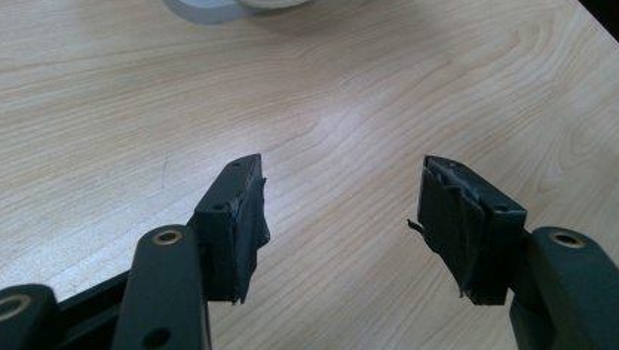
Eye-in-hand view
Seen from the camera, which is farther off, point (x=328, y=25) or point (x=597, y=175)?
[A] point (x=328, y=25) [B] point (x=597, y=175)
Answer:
B
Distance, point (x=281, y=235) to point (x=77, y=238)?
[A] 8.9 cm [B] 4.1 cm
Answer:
A
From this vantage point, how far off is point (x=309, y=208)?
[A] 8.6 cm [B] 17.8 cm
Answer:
B
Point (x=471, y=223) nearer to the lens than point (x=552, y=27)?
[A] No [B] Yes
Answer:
B
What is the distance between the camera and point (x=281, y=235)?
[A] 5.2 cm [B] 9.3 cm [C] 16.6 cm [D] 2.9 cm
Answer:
C
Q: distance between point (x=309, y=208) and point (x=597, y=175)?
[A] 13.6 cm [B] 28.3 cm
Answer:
B
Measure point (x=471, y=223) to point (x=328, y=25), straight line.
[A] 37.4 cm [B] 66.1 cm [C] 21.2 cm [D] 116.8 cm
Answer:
C
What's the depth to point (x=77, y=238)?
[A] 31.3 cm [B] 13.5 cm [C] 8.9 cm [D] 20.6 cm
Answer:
B
